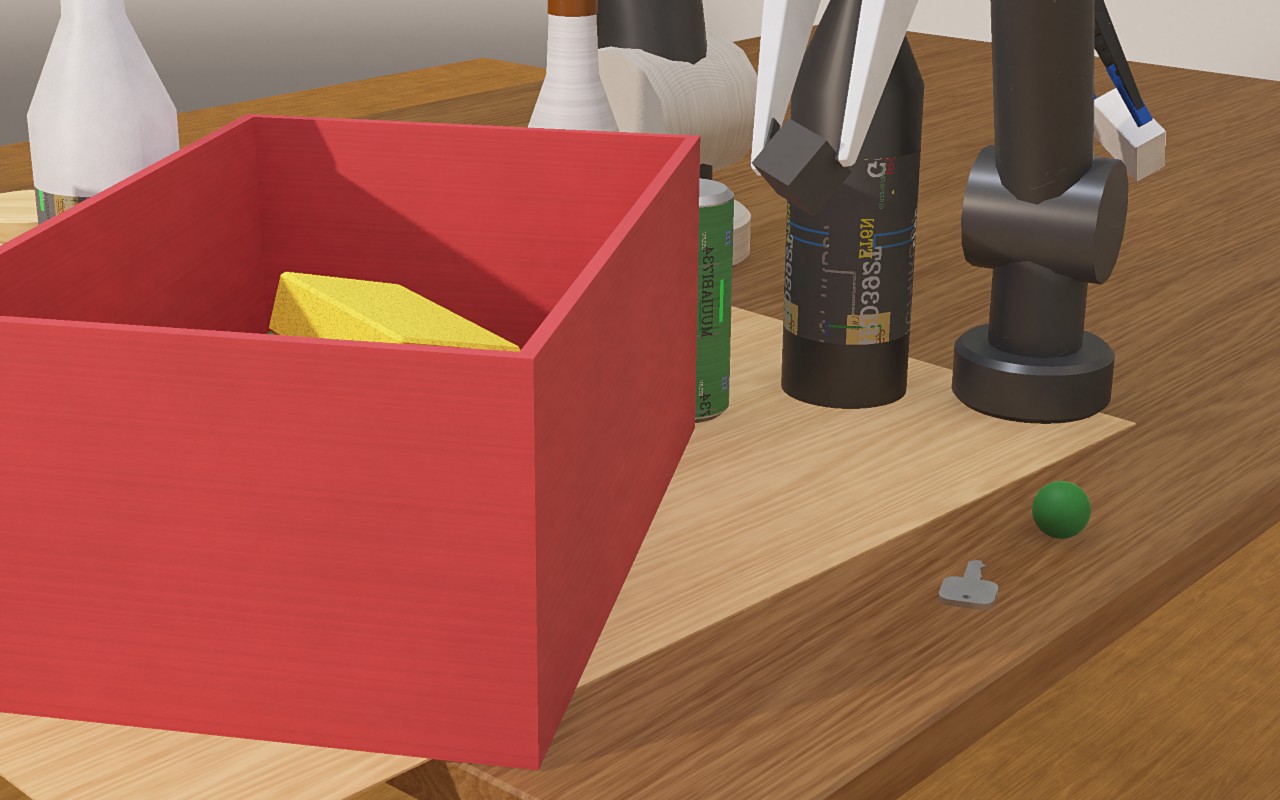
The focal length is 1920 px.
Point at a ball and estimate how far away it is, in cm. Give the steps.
Location: (1061, 509)
Edges: (1032, 510), (1090, 510)
Apparent size = 1090 − 1032 = 58 px
Real size ≈ 2.8 cm
Distance from the camera = focal length × real size / apparent size = 1920 × 2.8 / 58 = 92.7 cm
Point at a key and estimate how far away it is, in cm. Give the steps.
Location: (969, 589)
Edges: (943, 580), (997, 587)
Apparent size = √((997 − 943)² + (587 − 580)²) = 54 px
Real size ≈ 2.6 cm
Distance from the camera = focal length × real size / apparent size = 1920 × 2.6 / 54 = 92.4 cm
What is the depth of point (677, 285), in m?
1.001
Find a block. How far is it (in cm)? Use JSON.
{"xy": [1128, 136], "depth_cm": 115.2}
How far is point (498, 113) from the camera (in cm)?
192.2
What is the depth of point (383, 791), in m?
2.409
